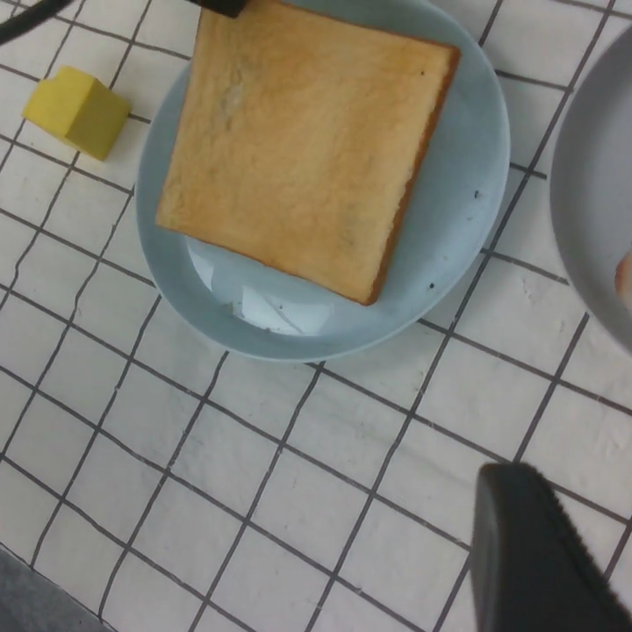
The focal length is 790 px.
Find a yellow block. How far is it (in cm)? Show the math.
Pixel: (75, 108)
Opposite edges: (61, 139), (96, 79)
Size in pixels = √((96 − 61)² + (139 − 79)²) = 69 px
True size ≈ 3.7 cm
Depth = focal length × true size / size in pixels = 790 × 3.7 / 69 = 42.4 cm
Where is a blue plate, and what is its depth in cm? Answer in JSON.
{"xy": [258, 310], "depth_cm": 39.0}
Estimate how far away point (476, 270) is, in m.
0.353
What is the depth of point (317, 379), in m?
0.371
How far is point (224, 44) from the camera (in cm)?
38.0
